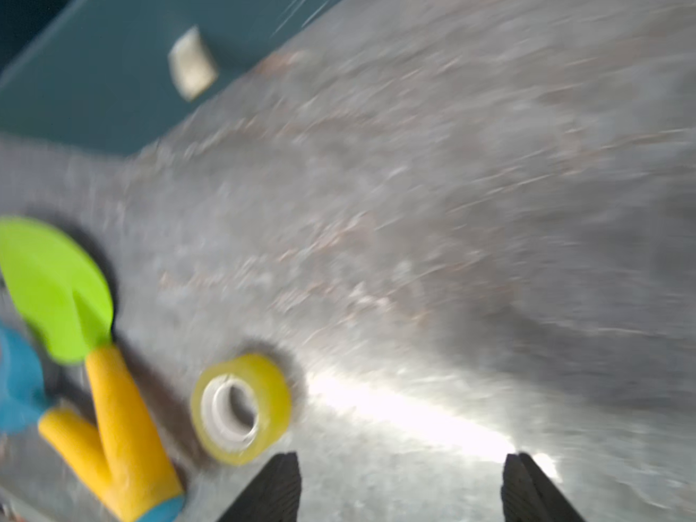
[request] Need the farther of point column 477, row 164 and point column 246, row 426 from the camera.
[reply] Point column 246, row 426 is further.
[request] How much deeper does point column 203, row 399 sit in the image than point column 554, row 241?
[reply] Just about 2.2 inches.
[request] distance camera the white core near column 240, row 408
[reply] That's 8.1 inches.
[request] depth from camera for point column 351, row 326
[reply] Maybe 7.0 inches.
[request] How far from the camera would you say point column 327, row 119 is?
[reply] I'd estimate 7.2 inches.
